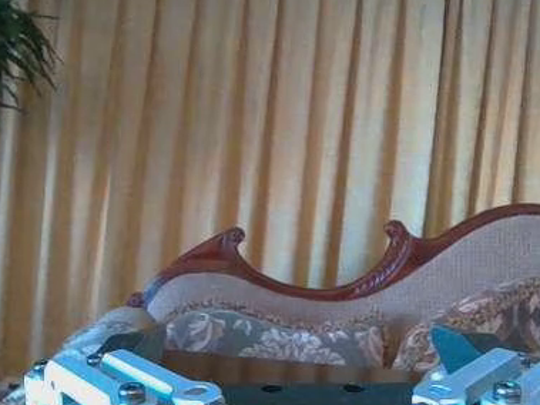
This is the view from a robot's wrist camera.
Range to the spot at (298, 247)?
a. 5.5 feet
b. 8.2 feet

b. 8.2 feet

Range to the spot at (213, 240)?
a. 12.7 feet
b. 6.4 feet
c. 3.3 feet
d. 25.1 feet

b. 6.4 feet

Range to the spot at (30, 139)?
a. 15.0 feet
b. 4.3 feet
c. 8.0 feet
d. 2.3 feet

c. 8.0 feet

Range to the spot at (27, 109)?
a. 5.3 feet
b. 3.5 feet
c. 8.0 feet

c. 8.0 feet

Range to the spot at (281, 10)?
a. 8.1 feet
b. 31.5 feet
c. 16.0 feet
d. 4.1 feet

a. 8.1 feet

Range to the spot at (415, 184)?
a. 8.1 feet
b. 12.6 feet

a. 8.1 feet

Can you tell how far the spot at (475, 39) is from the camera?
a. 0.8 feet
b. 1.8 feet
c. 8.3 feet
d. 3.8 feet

c. 8.3 feet

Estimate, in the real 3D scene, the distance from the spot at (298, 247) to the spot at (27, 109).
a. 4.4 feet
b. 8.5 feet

a. 4.4 feet

